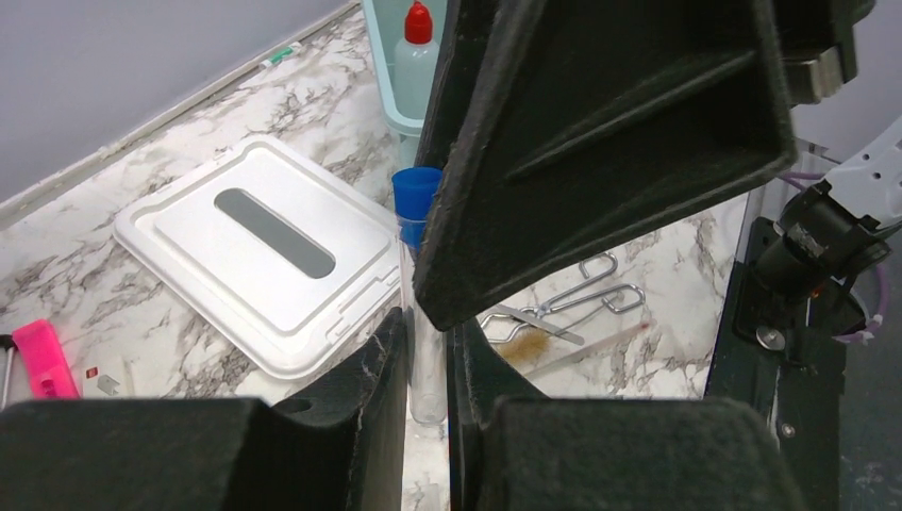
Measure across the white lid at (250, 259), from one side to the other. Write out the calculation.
Actual size ≈ 21.2 cm
Edge pixels: (202, 315), (327, 172)
Size in pixels = sqrt((327 - 202)^2 + (315 - 172)^2) = 190 px
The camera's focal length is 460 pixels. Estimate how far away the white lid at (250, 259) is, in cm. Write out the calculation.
Depth = focal length * actual size / size in pixels = 460 * 21.2 / 190 = 51.3 cm
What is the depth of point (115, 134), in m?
0.574
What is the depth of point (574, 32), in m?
0.084
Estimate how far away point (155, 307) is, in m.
0.442
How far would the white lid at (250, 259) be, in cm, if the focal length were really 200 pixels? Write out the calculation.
Depth = focal length * actual size / size in pixels = 200 * 21.2 / 190 = 22.3 cm
